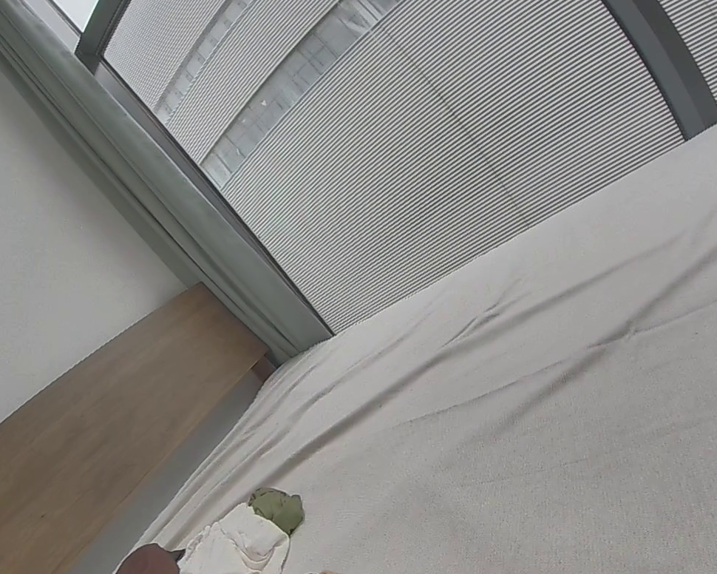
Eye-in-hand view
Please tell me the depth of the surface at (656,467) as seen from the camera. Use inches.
8.9 inches.
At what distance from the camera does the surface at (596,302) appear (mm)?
476 millimeters.
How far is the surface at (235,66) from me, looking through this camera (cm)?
126.4 centimeters.
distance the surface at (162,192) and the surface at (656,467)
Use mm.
1476 millimeters.
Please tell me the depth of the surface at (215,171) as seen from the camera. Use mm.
1434 millimeters.
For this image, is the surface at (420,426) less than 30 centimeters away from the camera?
No.
